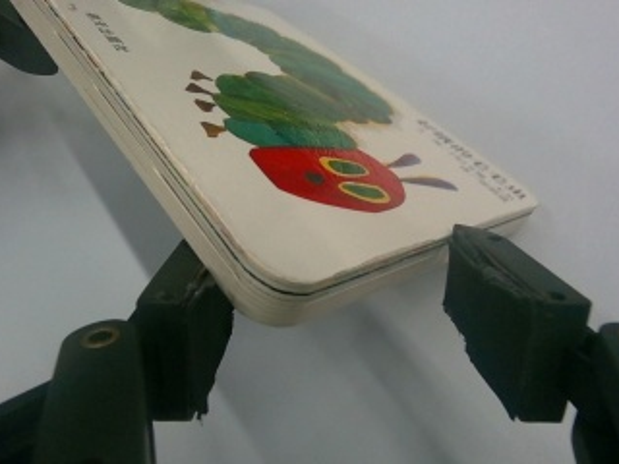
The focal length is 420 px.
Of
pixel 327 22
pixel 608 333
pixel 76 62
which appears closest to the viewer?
pixel 608 333

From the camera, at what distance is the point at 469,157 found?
0.163 metres

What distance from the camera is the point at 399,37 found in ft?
0.740

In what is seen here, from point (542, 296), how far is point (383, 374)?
81 mm

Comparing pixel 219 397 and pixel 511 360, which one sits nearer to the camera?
pixel 511 360

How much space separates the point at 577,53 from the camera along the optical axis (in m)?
0.199

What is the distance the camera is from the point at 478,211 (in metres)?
0.119

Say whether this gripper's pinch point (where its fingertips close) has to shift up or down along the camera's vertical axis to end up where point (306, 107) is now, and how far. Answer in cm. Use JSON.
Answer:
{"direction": "up", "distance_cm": 5.2}

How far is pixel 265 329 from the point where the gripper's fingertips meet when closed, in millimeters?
56

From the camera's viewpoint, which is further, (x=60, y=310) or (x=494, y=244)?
(x=60, y=310)

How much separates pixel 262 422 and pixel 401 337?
5.5 cm

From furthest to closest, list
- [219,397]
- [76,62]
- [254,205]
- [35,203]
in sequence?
1. [35,203]
2. [219,397]
3. [76,62]
4. [254,205]

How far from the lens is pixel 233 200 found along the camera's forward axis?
8.6 cm

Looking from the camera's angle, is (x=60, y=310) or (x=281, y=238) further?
(x=60, y=310)

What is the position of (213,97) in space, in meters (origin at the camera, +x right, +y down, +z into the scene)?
(-0.028, -0.040, 0.124)

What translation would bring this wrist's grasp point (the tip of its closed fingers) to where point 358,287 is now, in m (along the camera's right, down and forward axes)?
(0.003, 0.003, -0.025)

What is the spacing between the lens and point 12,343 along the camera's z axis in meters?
0.170

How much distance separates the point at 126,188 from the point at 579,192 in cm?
19.7

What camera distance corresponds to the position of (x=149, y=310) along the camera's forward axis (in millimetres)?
68

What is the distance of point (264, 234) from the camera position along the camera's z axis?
0.266 feet

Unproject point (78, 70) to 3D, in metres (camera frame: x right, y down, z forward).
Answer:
(-0.068, -0.048, 0.121)

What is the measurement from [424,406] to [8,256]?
0.193 m

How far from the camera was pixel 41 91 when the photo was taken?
0.839ft

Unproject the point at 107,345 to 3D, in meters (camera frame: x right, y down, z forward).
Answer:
(-0.031, 0.017, 0.063)

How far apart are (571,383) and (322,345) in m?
0.090

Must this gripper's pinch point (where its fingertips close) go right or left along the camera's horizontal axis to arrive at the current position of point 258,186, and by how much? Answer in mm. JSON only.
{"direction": "left", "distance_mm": 18}

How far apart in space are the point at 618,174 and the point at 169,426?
0.191 meters
